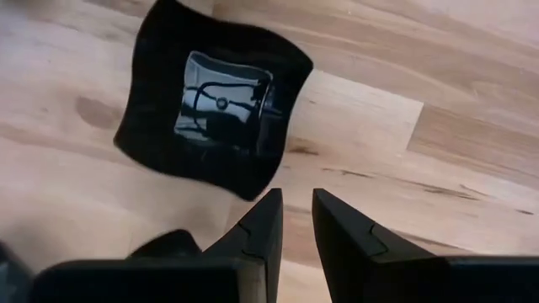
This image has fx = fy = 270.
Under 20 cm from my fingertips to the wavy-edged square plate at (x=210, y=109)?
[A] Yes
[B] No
[A] Yes

